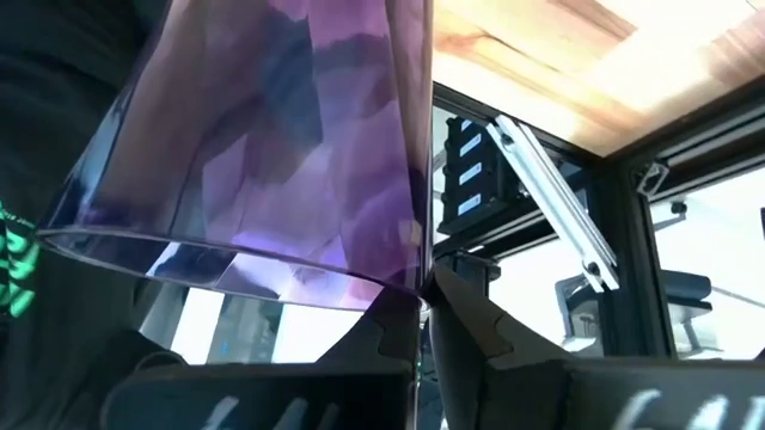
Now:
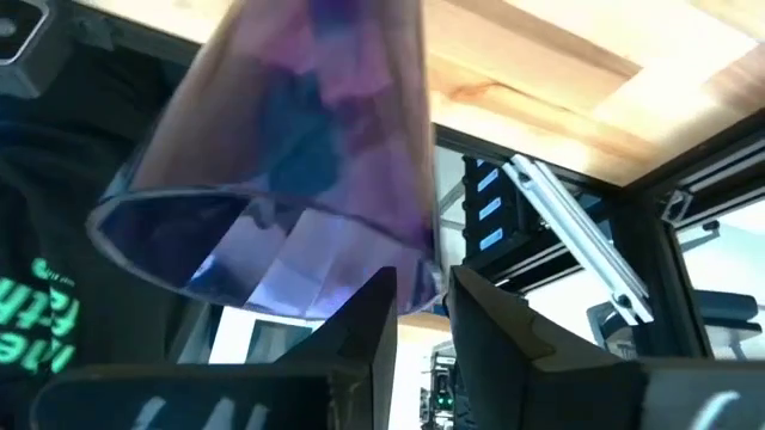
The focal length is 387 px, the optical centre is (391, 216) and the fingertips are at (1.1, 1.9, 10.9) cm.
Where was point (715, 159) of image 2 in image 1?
[696, 132]
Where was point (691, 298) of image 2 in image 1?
[656, 270]
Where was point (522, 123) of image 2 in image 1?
[510, 82]
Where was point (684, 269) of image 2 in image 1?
[653, 241]
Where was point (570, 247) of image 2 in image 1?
[547, 215]
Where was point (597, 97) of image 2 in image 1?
[588, 58]
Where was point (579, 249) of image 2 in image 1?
[555, 216]
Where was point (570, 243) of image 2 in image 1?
[547, 210]
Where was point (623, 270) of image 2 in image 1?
[596, 240]
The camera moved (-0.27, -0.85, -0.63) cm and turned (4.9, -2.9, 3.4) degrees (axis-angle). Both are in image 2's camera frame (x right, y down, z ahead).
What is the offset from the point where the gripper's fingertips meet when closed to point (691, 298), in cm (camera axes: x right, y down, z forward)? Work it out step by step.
Same point in image 1: (656, 270)
Lens distortion: small
Without the rotation = (656, 270) rotated by (-4.9, 2.9, -3.4) degrees = (694, 290)
Shift in y = 290 - 298 = -8 px, too small to triangulate
Estimated depth ~ 26.7 cm
Right of the camera ~ 21.0 cm
Down from the camera ~ 5.7 cm
Offset = (right, down, depth) - fingertips = (21.0, 5.7, 26.7) - (1.1, 1.9, 10.9) = (19.9, 3.8, 15.8) cm
Is that point where the fingertips would close? no
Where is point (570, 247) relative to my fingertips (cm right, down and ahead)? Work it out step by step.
Same point in image 1: (547, 215)
Lens distortion: small
Without the rotation = (547, 215) rotated by (-4.9, 2.9, -3.4) degrees = (571, 238)
Shift in y = 238 - 247 = -9 px, too small to triangulate
Estimated depth ~ 29.4 cm
Right of the camera = (x - centre x) * depth / focal length = (570 - 391) * 29.4 / 387 = 13.6 cm
Down from the camera = (y - centre y) * depth / focal length = (247 - 216) * 29.4 / 387 = 2.4 cm
Offset = (right, down, depth) - fingertips = (13.6, 2.4, 29.4) - (1.1, 1.9, 10.9) = (12.5, 0.5, 18.5) cm
Is that point where the fingertips would close? no
